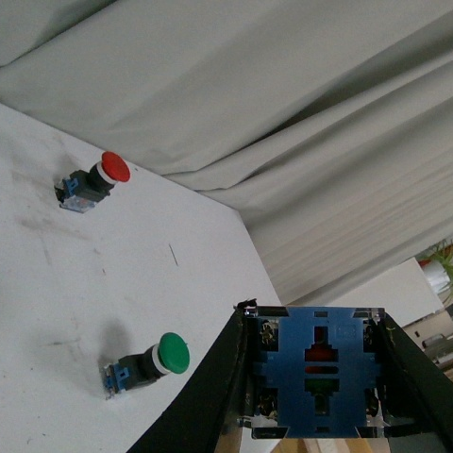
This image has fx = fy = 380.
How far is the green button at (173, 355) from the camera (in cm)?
33.1
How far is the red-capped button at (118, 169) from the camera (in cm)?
38.0
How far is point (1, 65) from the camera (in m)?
0.35
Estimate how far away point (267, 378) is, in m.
0.09
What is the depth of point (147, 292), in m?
0.47
